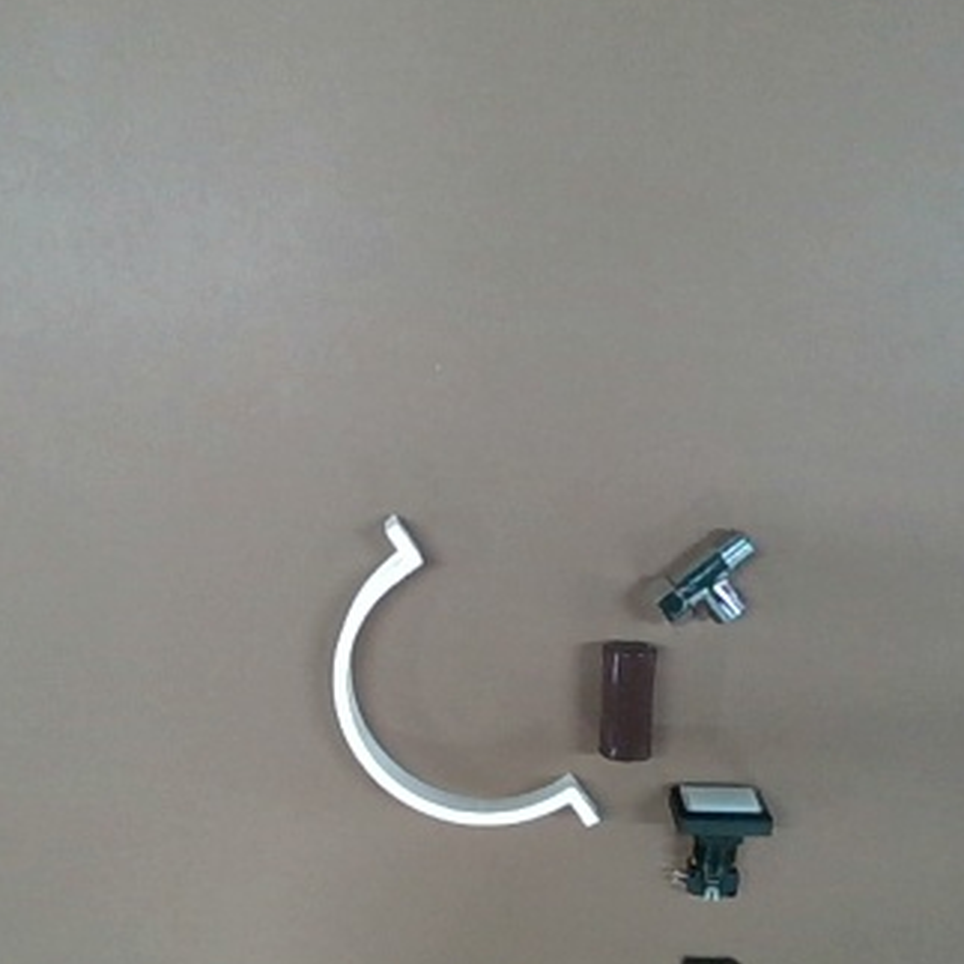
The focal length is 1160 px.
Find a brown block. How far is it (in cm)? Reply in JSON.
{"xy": [631, 699], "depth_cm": 62.4}
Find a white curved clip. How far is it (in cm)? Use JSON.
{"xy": [389, 768], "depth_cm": 64.4}
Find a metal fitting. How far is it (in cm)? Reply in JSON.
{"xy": [708, 574], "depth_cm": 61.1}
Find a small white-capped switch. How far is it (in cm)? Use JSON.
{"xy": [714, 825], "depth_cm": 62.2}
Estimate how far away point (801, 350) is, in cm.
60.4
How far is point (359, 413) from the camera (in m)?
0.62
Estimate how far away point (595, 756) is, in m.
0.65
